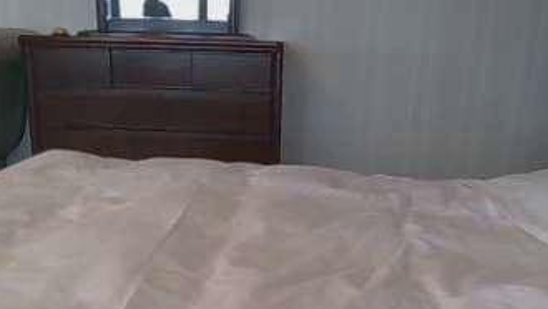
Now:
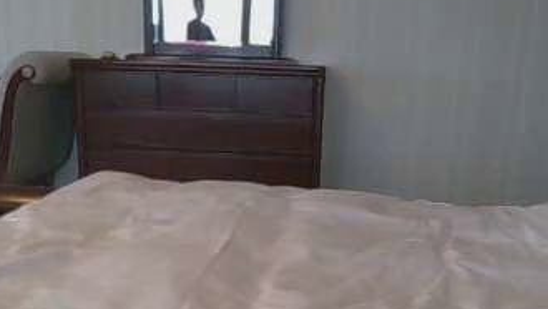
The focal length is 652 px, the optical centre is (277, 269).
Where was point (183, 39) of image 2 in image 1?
[139, 15]
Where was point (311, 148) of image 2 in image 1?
[270, 124]
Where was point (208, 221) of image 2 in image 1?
[161, 198]
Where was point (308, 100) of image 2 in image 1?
[266, 76]
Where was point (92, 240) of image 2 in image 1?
[38, 219]
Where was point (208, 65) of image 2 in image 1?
[164, 41]
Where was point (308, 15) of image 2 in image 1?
out of view
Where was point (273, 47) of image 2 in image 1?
[230, 23]
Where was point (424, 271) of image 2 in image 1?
[383, 245]
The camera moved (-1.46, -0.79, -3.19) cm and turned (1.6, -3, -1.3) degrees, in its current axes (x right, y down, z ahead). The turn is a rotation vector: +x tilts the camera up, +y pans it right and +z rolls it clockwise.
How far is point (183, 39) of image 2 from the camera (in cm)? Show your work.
Match in image 1: (139, 15)
Lens distortion: small
With the camera's turn undone = (139, 15) rotated by (-1.6, 3, 1.3) degrees = (181, 35)
Shift in y = 35 − 39 = -4 px, too small to triangulate
Depth by eye ≈ 333.2 cm
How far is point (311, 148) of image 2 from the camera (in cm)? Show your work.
Match in image 1: (270, 124)
Lens distortion: small
With the camera's turn undone = (270, 124) rotated by (-1.6, 3, 1.3) degrees = (307, 143)
Shift in y = 143 − 148 = -5 px, too small to triangulate
Depth by eye ≈ 299.0 cm
